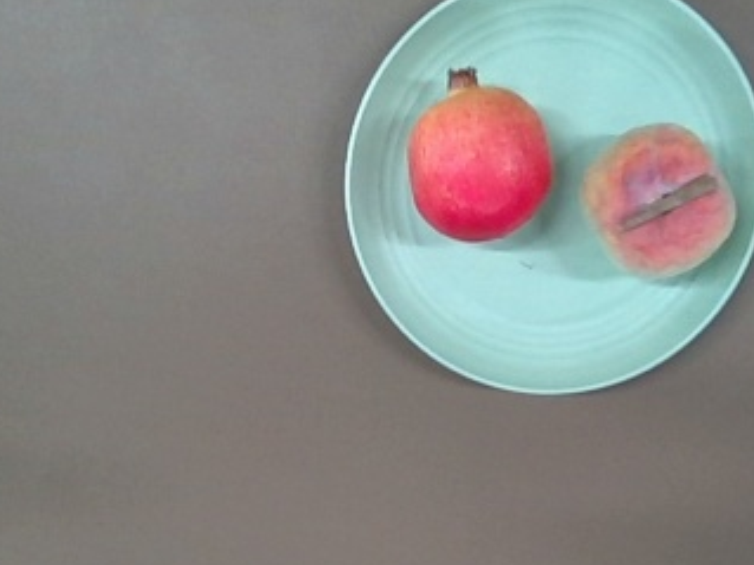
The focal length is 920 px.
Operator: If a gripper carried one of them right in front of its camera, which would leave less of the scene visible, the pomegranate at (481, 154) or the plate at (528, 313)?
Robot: the plate
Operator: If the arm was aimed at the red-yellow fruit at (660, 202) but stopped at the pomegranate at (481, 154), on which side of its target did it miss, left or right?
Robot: left
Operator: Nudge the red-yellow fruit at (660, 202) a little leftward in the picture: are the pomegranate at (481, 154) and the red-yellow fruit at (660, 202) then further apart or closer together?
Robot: closer together
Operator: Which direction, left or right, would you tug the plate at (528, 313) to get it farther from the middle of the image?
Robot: right
